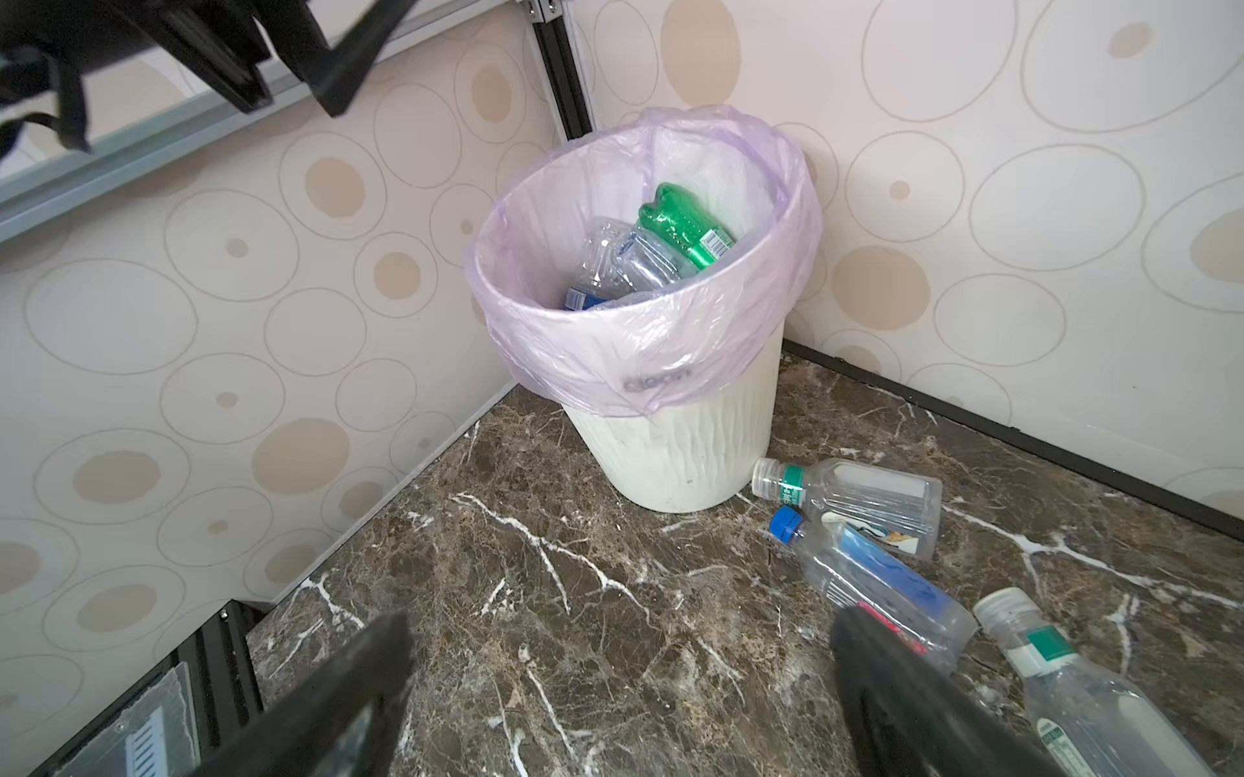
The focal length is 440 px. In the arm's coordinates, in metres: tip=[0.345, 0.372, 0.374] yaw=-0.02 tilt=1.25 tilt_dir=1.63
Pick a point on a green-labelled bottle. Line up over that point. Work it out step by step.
Green-labelled bottle: at (676, 217)
Going straight down, the gripper lands at: (726, 775)
Offset right in the image: about 0.035 m, after correcting for the viewing angle (in raw pixels, the point is left of the landing spot)
Offset up in the image: about 0.385 m
Image right, in the arm's axes = (cos(yaw), sin(yaw)) = (cos(-0.02), sin(-0.02)) = (1.000, -0.020)
Image up, in the arm's axes = (-sin(yaw), cos(yaw)) = (0.020, 1.000)
Move = offset right * image right + offset up * image up = 0.035 * (1.000, -0.020) + 0.385 * (0.020, 1.000) = (0.043, 0.384) m
New position = tip + move = (0.345, 0.372) + (0.043, 0.384) = (0.388, 0.756) m
Length of the move = sqrt(0.043^2 + 0.384^2) = 0.386 m
Lined up to begin with (within 0.02 m)? 0.386 >= 0.02, so no
